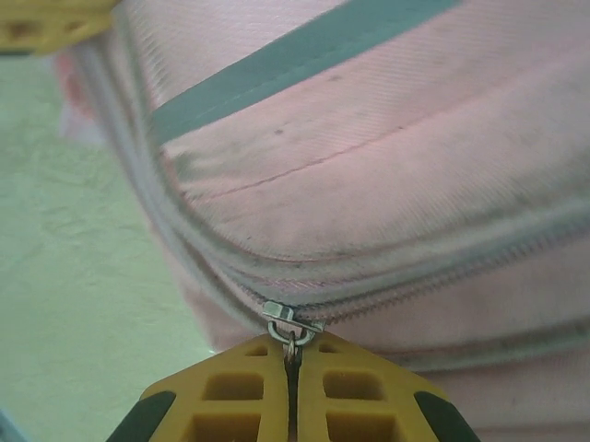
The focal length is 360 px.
Q1. The surface at (29, 86) vs the surface at (125, 325): is the first one nearer the camera?
A1. nope

Q2. Estimate the distance between the camera and the surface at (46, 106). Measure in centimeters.
A2. The depth is 25.6 cm.

Q3. What's the distance to the surface at (104, 162) from the camera position? Measure in centimeters.
A3. About 23.4 cm from the camera.

Q4. Please estimate how far the surface at (46, 106) lies from the surface at (125, 325). Measure in centimeters.
A4. About 16.7 cm.

Q5. how far away is the surface at (57, 368) from the camera in this shot
Measure in centimeters.
A5. Close to 23.4 cm.

